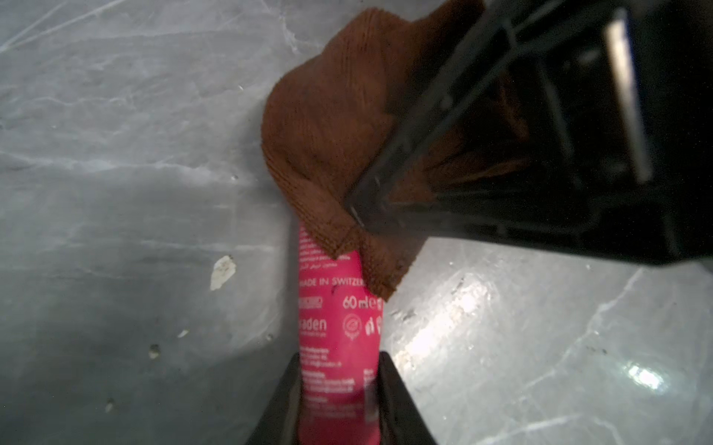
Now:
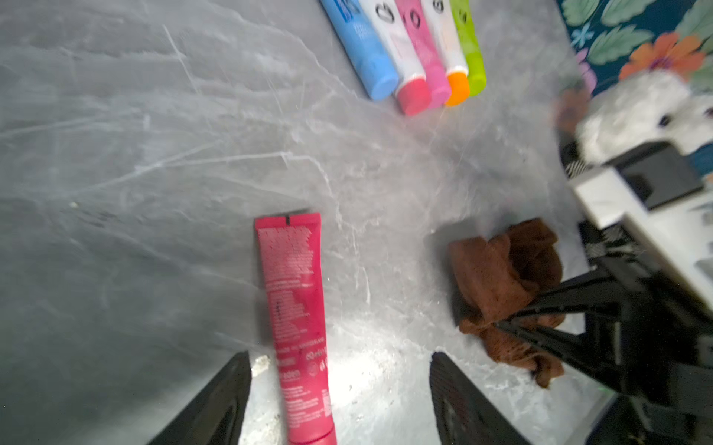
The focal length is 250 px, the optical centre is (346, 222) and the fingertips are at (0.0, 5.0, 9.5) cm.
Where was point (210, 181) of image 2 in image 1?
[80, 48]
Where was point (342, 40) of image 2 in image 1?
out of view
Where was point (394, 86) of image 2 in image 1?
out of view
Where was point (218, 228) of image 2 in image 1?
[108, 104]
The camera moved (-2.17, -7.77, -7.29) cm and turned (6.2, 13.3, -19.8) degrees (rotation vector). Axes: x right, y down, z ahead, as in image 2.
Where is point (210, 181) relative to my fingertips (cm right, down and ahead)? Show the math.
Match in image 1: (80, 48)
Lens distortion: small
With the camera's turn undone = (80, 48) rotated by (-6.2, -13.3, 19.8) degrees = (54, -60)
Disparity in y = -60 − 181 = -241 px
Pixels from centre = -60 − 222 = -282 px
Depth = (focal length × move down − pixels from centre × move ahead) / disparity = (250 × (-7.77) − (-282) × (-7.29)) / (-241) = (-1942.5 − 2055.78) / (-241) = -3998.28 / (-241) = 16.6 cm
Right of the camera = (x − centre x) × depth / focal length = (210 − 346) × 16.6 / 250 = -9.0 cm
Down from the camera = (y − centre y) × depth / focal length = (181 − 222) × 16.6 / 250 = -2.7 cm
From the fingertips = (right, down, depth) − fingertips = (-9.0, -2.7, 16.6) − (0.0, 5.0, 9.5) = (-9.0, -7.7, 7.1) cm
Would closing now pinch that exact spot? no
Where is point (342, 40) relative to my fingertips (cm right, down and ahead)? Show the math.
Match in image 1: out of view, so can't triangulate
Depth ≈ 22.7 cm
Right of the camera ≈ -0.4 cm
Down from the camera ≈ -15.6 cm
From the fingertips = (right, down, depth) − fingertips = (-0.4, -15.6, 22.7) − (0.0, 5.0, 9.5) = (-0.4, -20.6, 13.2) cm
Would closing now pinch that exact spot? no
